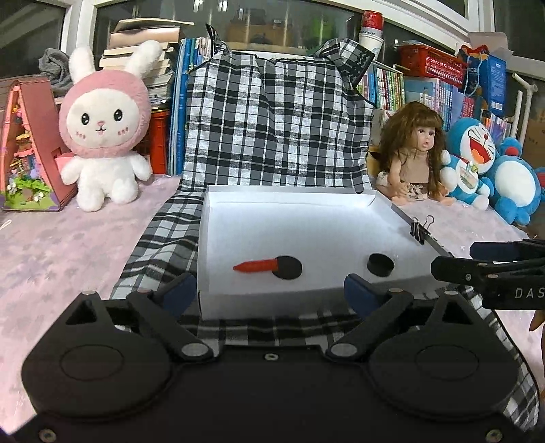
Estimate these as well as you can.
<question>Tell me by how much point (266, 71) is farther from the camera than point (302, 351). [cm] Roughly is fine. Number only.</question>
<answer>40</answer>
<question>Is the separation between point (188, 247) and the camera under 42 cm? Reply YES or NO.</question>
<answer>YES</answer>
<question>Of the two, point (295, 112) and point (68, 259), which is closest to the camera?</question>
<answer>point (68, 259)</answer>
<question>Work out how far point (279, 124) is from point (188, 247). [cm] Roughly is fine. Number only.</question>
<answer>31</answer>
<question>At what distance from the camera does point (288, 210) appear? [cm] Roughly is fine. Number only.</question>
<answer>40</answer>
